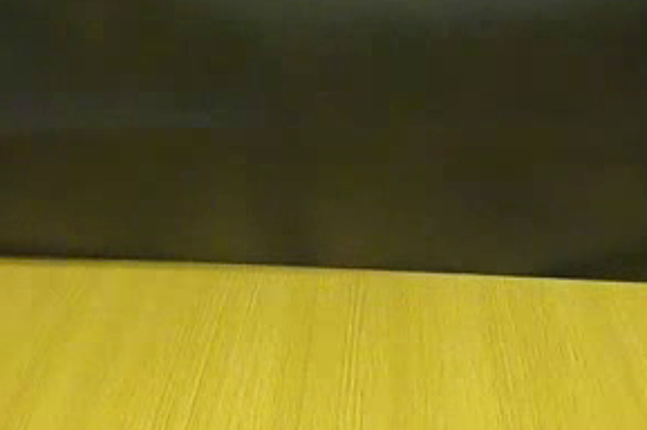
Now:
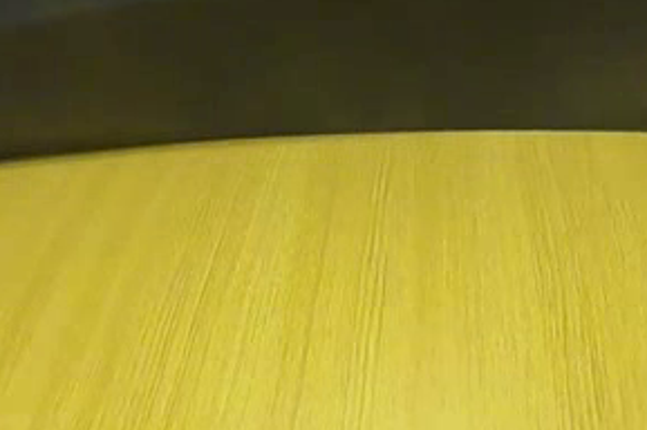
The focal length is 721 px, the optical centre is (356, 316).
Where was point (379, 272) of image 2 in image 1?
[355, 401]
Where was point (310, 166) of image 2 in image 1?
[287, 292]
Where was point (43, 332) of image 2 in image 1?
out of view
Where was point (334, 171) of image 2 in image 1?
[310, 298]
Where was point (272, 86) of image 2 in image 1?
[260, 213]
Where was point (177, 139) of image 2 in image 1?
[161, 253]
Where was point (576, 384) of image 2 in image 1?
out of view
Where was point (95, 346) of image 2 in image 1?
out of view
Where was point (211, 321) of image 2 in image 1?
out of view
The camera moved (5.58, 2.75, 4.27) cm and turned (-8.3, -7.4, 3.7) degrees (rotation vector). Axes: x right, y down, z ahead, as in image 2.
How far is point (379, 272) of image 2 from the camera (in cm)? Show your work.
Same point in image 1: (355, 401)
Lens distortion: too large to triangulate
Estimated depth ≈ 50.2 cm
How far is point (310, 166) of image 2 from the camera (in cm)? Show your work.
Same point in image 1: (287, 292)
Lens distortion: too large to triangulate
Estimated depth ≈ 59.9 cm
